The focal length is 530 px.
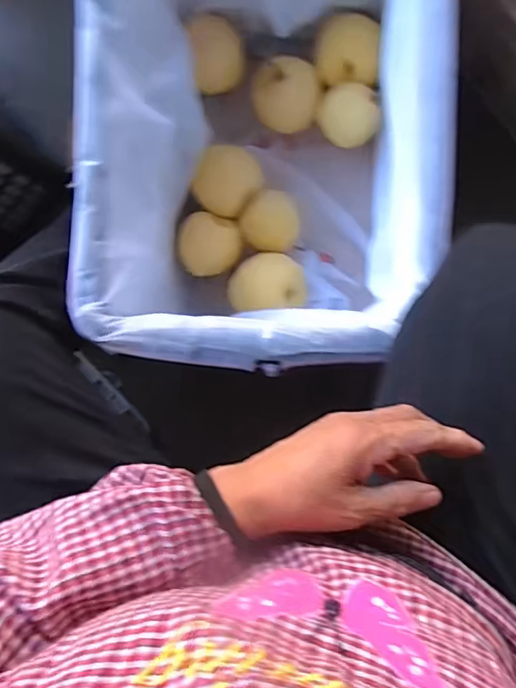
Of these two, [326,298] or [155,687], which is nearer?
[155,687]

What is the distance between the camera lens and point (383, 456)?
31.3 cm

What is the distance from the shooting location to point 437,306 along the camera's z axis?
412mm

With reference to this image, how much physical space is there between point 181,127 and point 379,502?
495 mm

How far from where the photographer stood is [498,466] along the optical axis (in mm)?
365

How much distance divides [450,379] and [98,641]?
29.1cm

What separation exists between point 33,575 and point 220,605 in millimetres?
107

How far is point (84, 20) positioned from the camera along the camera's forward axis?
53.5 centimetres

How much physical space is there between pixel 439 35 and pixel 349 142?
234 mm

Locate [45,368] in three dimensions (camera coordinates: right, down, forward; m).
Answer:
(-0.175, 0.021, 0.435)

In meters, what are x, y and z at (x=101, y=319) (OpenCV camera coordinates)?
(-0.150, -0.023, 0.511)

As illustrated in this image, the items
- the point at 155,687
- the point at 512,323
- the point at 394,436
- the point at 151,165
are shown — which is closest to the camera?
the point at 155,687

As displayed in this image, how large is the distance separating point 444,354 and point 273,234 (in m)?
0.37

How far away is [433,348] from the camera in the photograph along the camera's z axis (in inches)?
16.01

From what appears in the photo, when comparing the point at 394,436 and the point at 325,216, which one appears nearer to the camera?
the point at 394,436

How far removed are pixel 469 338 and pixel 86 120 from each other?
0.41 m

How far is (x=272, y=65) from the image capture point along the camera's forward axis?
27.38 inches

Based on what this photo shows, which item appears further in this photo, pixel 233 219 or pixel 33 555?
pixel 233 219

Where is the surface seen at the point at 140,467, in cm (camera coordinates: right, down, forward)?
(-6.9, 7.3, 30.9)

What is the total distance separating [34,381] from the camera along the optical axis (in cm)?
42.8

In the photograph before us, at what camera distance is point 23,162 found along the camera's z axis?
754mm

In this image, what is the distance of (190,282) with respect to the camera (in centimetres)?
73.8

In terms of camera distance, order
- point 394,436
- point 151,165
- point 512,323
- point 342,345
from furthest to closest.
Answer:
1. point 151,165
2. point 342,345
3. point 512,323
4. point 394,436
